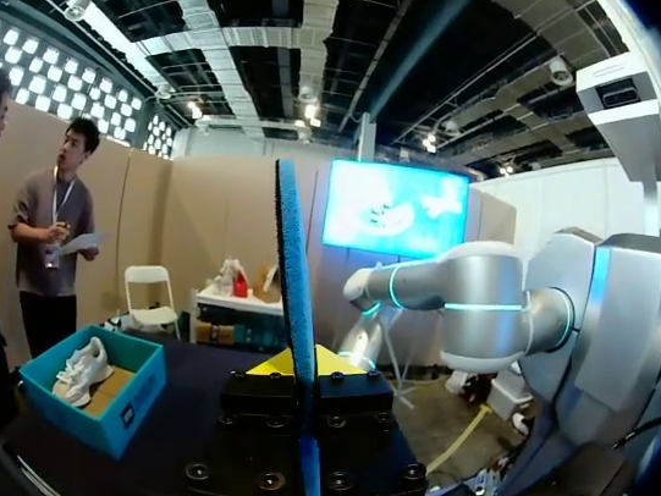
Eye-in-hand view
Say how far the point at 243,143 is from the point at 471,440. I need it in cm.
841.8 centimetres.
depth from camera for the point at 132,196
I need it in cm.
195.9 centimetres.
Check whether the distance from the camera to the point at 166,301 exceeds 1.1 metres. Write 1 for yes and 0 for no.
1
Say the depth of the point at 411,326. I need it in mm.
2281 millimetres.
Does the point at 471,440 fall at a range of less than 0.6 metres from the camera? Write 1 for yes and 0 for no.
0
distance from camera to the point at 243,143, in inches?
284.9 inches.
